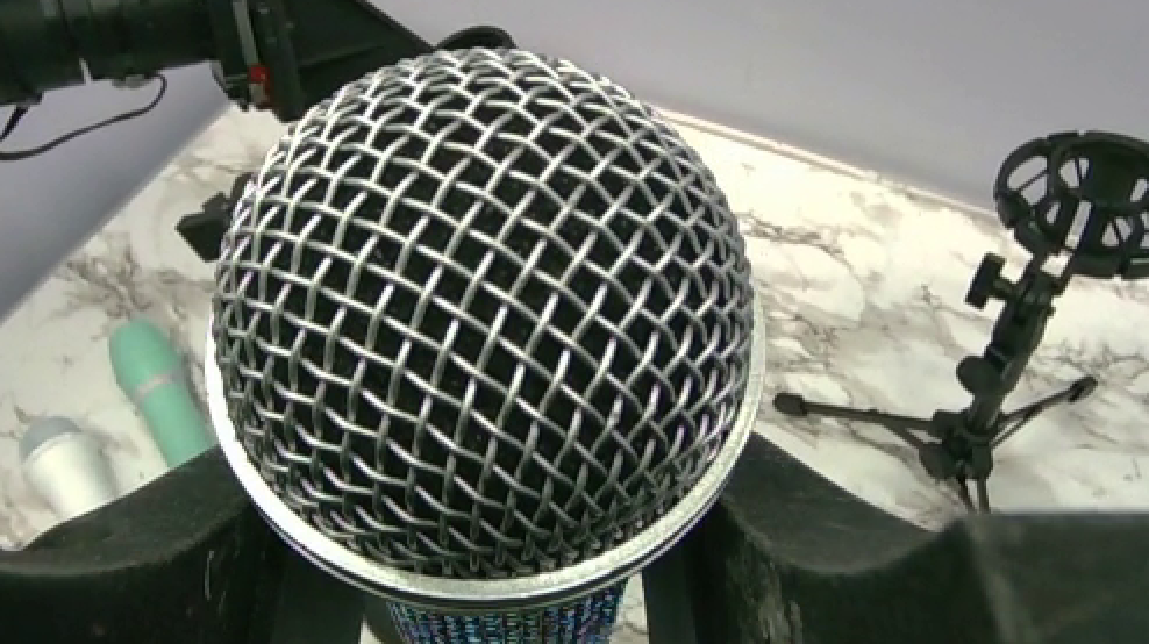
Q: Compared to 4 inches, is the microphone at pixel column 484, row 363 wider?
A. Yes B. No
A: B
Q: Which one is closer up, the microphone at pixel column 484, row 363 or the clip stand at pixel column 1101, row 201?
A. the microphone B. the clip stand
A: A
